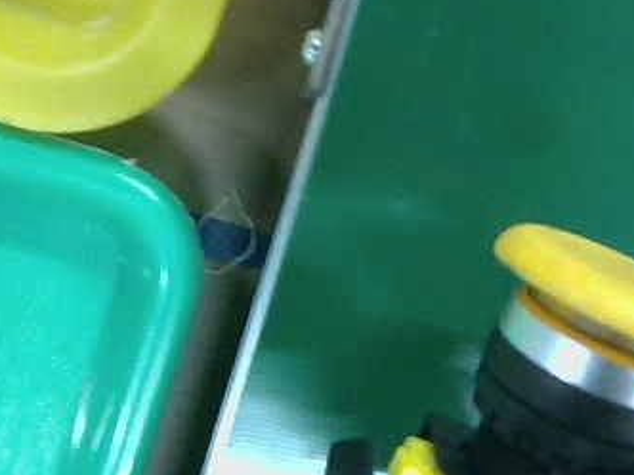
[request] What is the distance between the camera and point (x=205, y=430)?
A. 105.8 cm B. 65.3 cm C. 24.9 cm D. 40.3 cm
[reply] C.
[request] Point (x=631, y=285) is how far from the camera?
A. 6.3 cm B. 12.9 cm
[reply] B.
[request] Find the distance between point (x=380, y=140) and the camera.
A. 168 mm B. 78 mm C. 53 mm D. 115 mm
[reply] A.
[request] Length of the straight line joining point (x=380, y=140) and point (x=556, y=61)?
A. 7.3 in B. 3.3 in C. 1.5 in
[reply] C.
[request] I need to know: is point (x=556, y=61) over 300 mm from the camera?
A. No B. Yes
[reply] A.
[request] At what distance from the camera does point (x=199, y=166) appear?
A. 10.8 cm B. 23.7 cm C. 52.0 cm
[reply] B.
